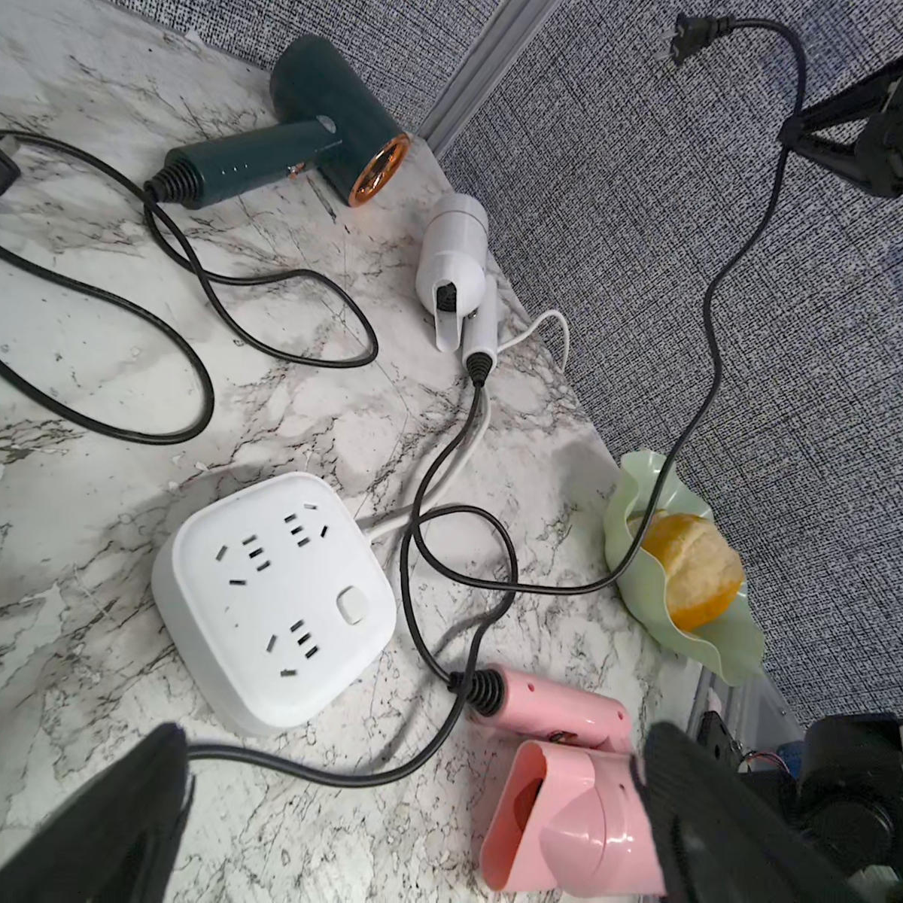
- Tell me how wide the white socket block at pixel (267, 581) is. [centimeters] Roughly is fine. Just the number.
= 10
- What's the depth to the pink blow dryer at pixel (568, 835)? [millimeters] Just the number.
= 246
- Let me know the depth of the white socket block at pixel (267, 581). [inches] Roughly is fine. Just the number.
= 9
